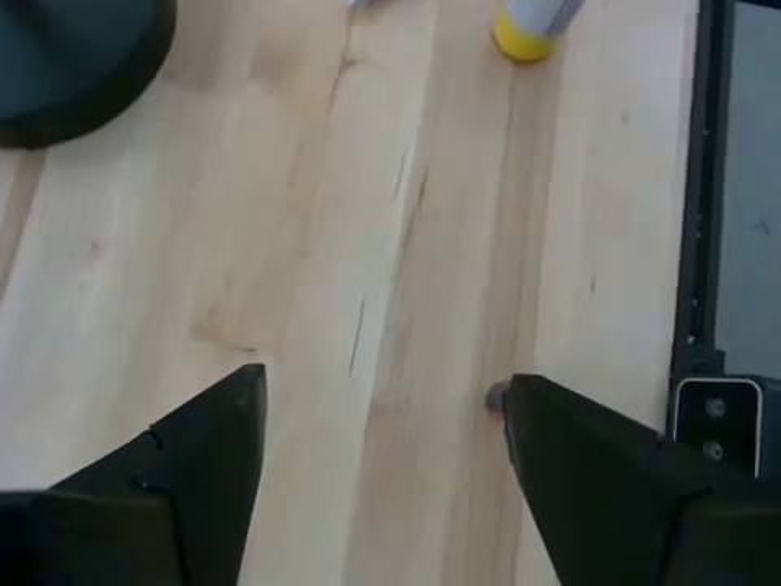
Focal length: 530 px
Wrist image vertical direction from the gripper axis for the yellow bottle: up
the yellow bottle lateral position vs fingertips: right by 8.1 cm
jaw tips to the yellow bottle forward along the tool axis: 18.8 cm
